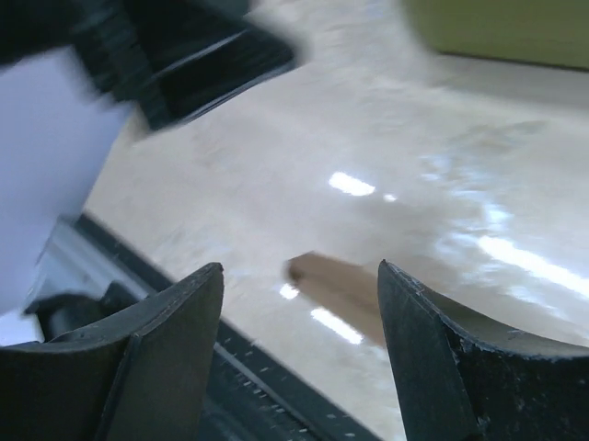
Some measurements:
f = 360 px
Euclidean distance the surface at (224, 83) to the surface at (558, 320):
32.1 centimetres.
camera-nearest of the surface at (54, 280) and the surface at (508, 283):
The surface at (508, 283).
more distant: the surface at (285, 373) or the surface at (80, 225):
The surface at (80, 225).
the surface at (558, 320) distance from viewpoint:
30.2 centimetres.
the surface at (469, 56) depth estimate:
37.3 centimetres.
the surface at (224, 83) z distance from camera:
17.1 centimetres.
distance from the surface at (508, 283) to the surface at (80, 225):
62.5 centimetres.
